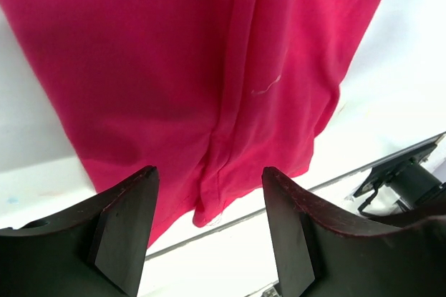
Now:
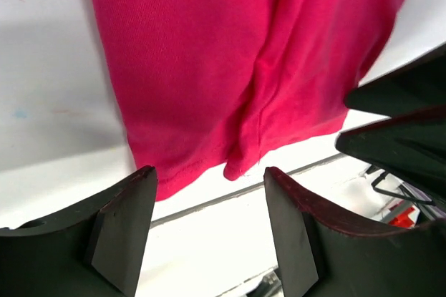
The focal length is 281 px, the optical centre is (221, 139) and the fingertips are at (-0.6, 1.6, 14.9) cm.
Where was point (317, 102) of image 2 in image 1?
[273, 160]
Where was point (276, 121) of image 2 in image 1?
[234, 178]
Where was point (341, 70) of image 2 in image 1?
[293, 133]
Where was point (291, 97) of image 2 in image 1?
[247, 159]
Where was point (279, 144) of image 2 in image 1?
[240, 196]
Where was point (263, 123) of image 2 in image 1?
[221, 182]
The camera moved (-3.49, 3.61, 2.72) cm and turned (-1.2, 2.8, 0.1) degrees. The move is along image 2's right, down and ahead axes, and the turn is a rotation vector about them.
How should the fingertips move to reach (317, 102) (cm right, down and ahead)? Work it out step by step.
In image 1: (273, 160)
Lens distortion: small
With the camera's turn undone = (273, 160) rotated by (1.2, -2.8, -0.1) degrees = (259, 154)
Disparity in x = 259 - 317 = -58 px
Pixels from centre = 259 - 221 = 38 px
Depth = (focal length * move right - pixels from centre * move ahead) / disparity = (281 * (-3.49) - 38 * 2.72) / (-58) = (-980.69 - 103.36) / (-58) = -1084.05 / (-58) = 18.7 cm
Right of the camera = (x - centre x) * depth / focal length = (317 - 221) * 18.7 / 281 = 6.4 cm
Down from the camera = (y - centre y) * depth / focal length = (102 - 139) * 18.7 / 281 = -2.5 cm
From the fingertips = (right, down, depth) - fingertips = (6.4, -2.5, 18.7) - (-0.6, 1.6, 14.9) = (7.0, -4.1, 3.8) cm
Between the fingers? no
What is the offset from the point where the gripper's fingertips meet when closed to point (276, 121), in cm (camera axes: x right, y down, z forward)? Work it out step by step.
In image 1: (234, 178)
Lens distortion: small
With the camera's turn undone = (234, 178) rotated by (1.2, -2.8, -0.1) degrees = (220, 172)
Disparity in x = 220 - 276 = -56 px
Pixels from centre = 220 - 221 = -1 px
Depth = (focal length * move right - pixels from centre * move ahead) / disparity = (281 * (-3.49) - (-1) * 2.72) / (-56) = (-980.69 - (-2.72)) / (-56) = -977.97 / (-56) = 17.5 cm
Right of the camera = (x - centre x) * depth / focal length = (276 - 221) * 17.5 / 281 = 3.4 cm
Down from the camera = (y - centre y) * depth / focal length = (121 - 139) * 17.5 / 281 = -1.1 cm
From the fingertips = (right, down, depth) - fingertips = (3.4, -1.1, 17.5) - (-0.6, 1.6, 14.9) = (4.0, -2.7, 2.6) cm
Between the fingers? no
